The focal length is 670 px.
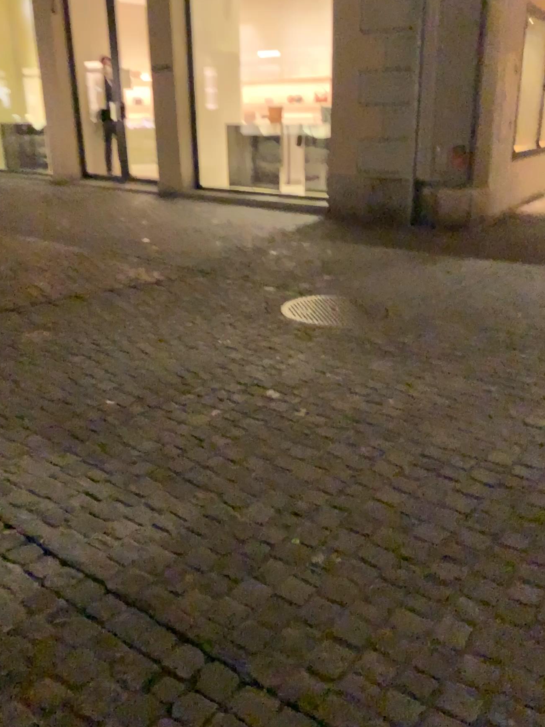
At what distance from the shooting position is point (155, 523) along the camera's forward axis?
2198 millimetres

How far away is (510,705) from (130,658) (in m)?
0.91

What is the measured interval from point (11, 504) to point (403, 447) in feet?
4.80

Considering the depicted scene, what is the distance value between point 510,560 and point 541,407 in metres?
1.21

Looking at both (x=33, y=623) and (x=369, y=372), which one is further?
(x=369, y=372)

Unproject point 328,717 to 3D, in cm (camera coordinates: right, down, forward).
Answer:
(13, 80, 152)

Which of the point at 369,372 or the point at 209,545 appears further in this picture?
the point at 369,372

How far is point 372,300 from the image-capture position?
4742 millimetres

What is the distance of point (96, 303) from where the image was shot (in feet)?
15.1

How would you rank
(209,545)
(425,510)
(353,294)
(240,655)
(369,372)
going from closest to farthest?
(240,655)
(209,545)
(425,510)
(369,372)
(353,294)

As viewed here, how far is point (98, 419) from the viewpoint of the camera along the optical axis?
291cm

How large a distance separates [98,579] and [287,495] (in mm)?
699

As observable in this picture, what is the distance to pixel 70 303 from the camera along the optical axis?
4.58 m

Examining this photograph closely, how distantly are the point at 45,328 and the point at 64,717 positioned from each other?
2.91 m

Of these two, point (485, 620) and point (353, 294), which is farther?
point (353, 294)

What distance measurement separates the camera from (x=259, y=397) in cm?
311

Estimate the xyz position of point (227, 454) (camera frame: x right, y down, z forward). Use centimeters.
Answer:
(-17, 35, 261)

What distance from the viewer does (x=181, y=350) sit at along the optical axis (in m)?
3.75

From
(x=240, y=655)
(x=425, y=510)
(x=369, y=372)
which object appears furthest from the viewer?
(x=369, y=372)

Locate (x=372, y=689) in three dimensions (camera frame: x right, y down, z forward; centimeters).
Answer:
(24, 77, 158)

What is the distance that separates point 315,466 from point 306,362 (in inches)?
43.8

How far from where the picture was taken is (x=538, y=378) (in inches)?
132

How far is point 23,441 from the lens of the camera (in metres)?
2.74
